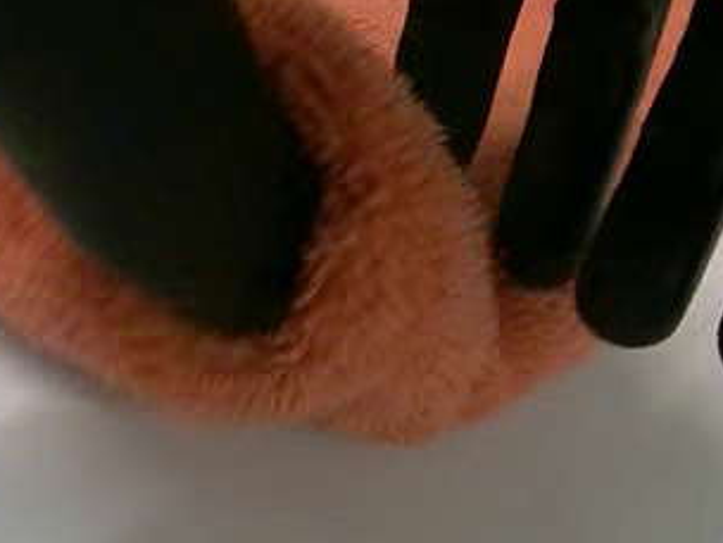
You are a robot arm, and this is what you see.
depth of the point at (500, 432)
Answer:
153 millimetres
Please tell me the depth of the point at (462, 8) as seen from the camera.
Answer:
146 millimetres
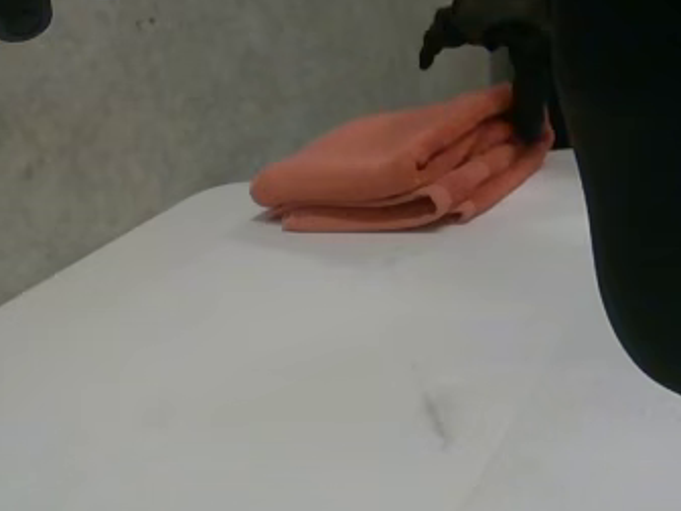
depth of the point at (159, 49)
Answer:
919 millimetres
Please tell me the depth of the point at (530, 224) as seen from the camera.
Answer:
594 millimetres
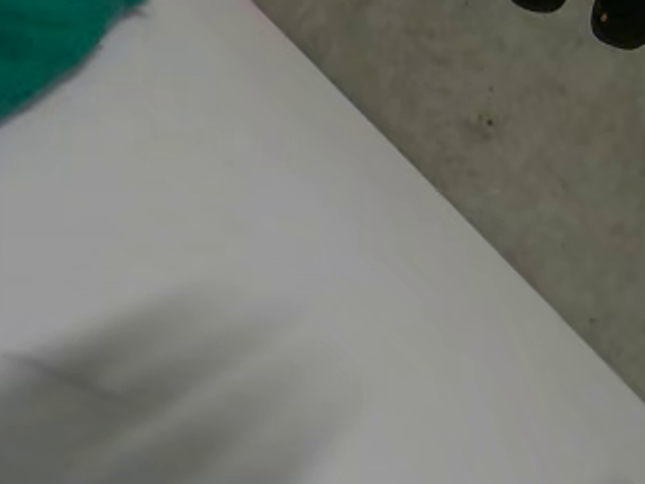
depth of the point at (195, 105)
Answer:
478 millimetres
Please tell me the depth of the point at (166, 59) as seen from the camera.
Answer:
497 millimetres
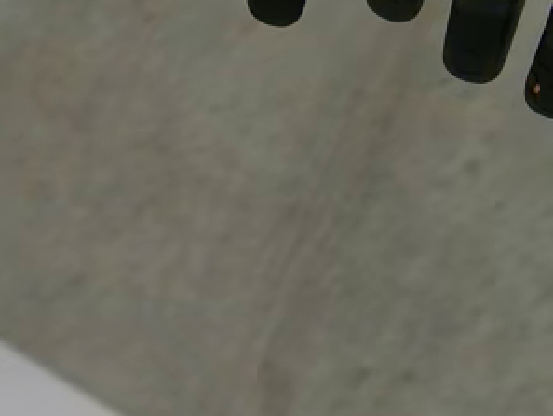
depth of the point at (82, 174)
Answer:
765 millimetres
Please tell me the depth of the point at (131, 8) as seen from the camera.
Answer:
763 millimetres
